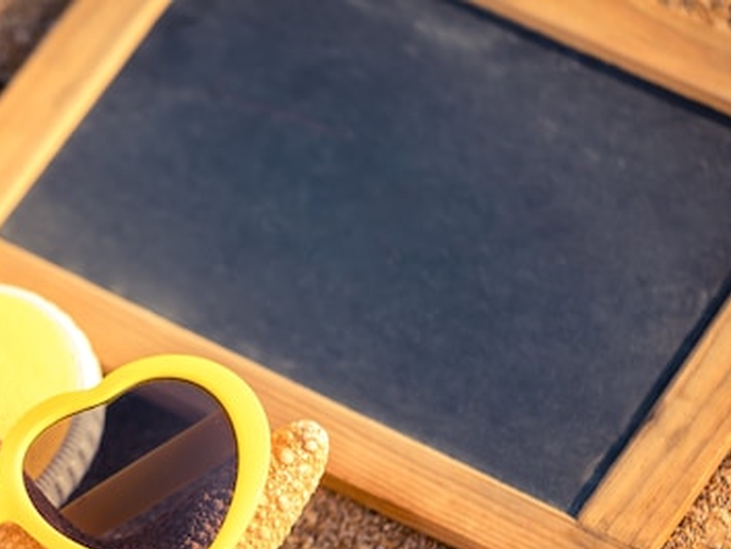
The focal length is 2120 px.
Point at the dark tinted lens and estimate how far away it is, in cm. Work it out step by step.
Position in the image: (149, 475)
Edge pixels: (73, 537), (226, 413)
Span in the image = sqrt((226 - 73)^2 + (537 - 413)^2) = 197 px
Actual span: about 5.5 cm
Depth = focal length * actual span / span in the image = 2120 * 5.5 / 197 = 59.2 cm
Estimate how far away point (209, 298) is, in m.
0.634
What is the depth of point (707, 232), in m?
0.626
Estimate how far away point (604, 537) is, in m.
0.589
